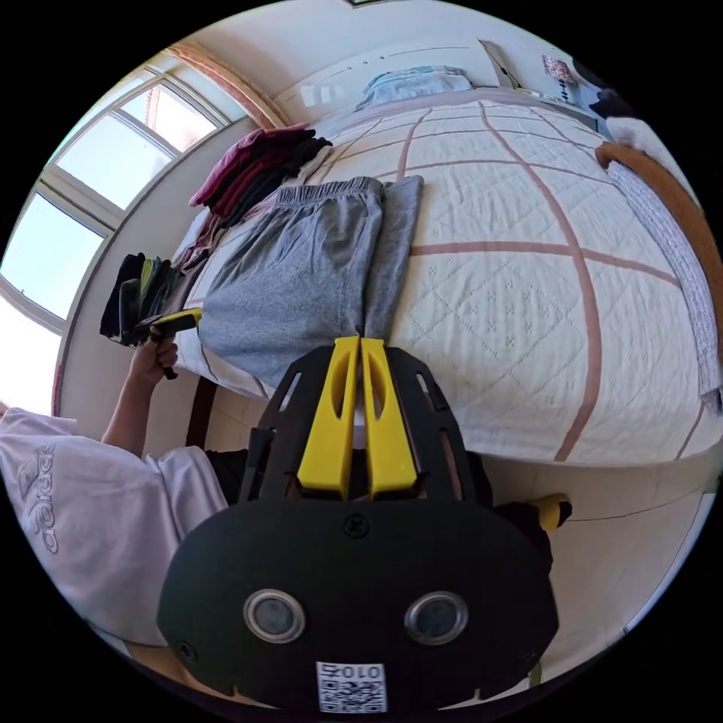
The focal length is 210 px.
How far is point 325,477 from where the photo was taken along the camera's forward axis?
2.41 inches

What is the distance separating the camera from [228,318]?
0.247m

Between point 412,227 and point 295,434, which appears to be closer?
point 295,434

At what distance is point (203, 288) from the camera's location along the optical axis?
439mm

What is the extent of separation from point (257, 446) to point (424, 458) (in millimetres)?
59

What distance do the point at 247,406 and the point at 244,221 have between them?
3.390ft

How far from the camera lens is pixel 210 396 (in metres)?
1.394

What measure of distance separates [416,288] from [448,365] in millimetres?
72

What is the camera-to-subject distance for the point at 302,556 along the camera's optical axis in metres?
0.038

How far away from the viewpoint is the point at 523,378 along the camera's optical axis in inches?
5.02

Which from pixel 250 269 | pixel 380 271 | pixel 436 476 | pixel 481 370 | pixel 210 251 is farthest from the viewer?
pixel 210 251

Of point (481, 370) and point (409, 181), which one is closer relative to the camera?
point (481, 370)

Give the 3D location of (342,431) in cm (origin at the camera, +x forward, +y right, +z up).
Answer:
(7.3, -0.7, -2.2)

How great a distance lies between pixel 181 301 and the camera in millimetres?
499

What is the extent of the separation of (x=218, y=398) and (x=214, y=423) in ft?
0.654

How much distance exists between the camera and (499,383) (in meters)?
0.137

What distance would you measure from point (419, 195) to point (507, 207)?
0.333 feet

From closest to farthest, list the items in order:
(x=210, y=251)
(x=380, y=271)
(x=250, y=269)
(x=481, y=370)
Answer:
(x=481, y=370)
(x=380, y=271)
(x=250, y=269)
(x=210, y=251)

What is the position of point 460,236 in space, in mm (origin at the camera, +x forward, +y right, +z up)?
(163, 93, 126)

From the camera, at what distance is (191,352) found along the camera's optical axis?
1.370 ft

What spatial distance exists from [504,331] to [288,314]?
0.622 feet

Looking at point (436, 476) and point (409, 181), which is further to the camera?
point (409, 181)

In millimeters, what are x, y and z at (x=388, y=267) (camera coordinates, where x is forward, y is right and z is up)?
(179, 24, 94)
